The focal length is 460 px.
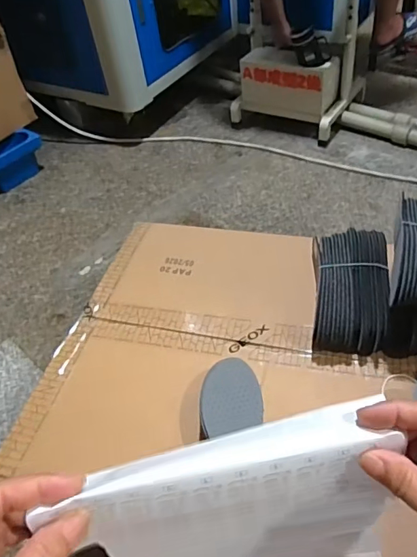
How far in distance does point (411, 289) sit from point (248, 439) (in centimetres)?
37.3

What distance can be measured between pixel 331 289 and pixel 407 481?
386 mm

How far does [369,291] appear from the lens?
62.8 cm

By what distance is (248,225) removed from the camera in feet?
4.62

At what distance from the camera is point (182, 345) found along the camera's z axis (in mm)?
687

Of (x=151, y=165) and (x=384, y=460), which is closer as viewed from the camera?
(x=384, y=460)

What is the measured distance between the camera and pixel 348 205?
4.626 feet

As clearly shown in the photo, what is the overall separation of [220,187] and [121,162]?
443mm

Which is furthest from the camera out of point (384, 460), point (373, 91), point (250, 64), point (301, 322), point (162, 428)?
point (373, 91)

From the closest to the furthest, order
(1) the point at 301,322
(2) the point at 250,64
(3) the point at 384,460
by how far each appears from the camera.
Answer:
1. (3) the point at 384,460
2. (1) the point at 301,322
3. (2) the point at 250,64

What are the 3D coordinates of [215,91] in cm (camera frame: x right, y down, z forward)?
(3.2, -84.5, 202.4)

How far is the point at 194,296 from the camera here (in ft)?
2.44

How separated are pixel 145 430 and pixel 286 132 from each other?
141.9 cm

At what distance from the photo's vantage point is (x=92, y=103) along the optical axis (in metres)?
1.75

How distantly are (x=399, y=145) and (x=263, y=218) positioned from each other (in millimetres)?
651

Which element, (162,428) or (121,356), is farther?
(121,356)

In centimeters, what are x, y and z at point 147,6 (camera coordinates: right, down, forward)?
(-21.6, -96.3, 156.9)

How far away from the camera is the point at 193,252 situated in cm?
81.9

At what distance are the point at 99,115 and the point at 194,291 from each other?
4.253ft

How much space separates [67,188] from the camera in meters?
1.66

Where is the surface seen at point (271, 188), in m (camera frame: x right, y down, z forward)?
(0.211, -0.302, 1.521)

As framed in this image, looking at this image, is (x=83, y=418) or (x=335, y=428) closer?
(x=335, y=428)

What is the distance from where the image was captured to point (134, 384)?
65.4cm
